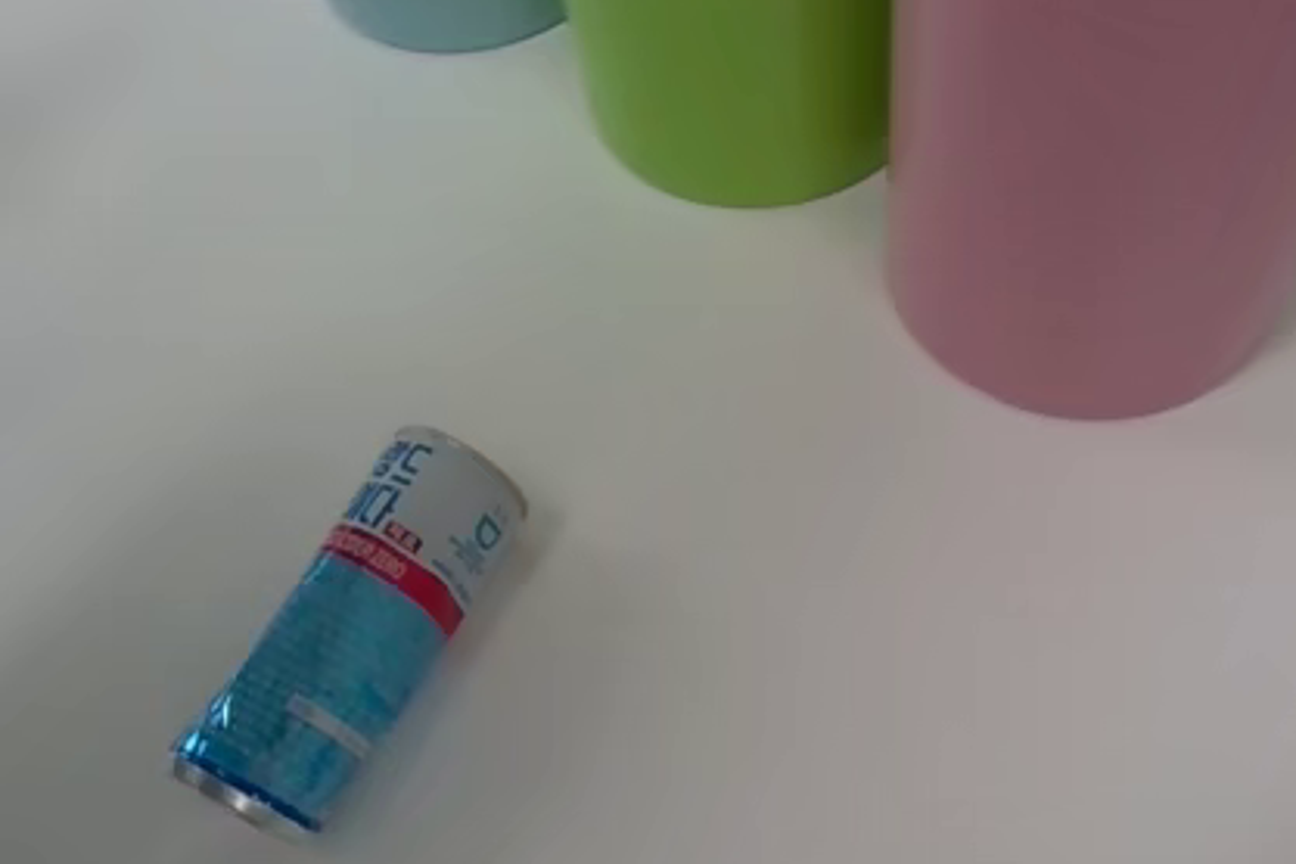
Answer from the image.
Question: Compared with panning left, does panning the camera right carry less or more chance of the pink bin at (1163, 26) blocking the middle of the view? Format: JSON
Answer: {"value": "more"}

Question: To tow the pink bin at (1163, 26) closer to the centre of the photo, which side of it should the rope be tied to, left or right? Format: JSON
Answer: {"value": "left"}

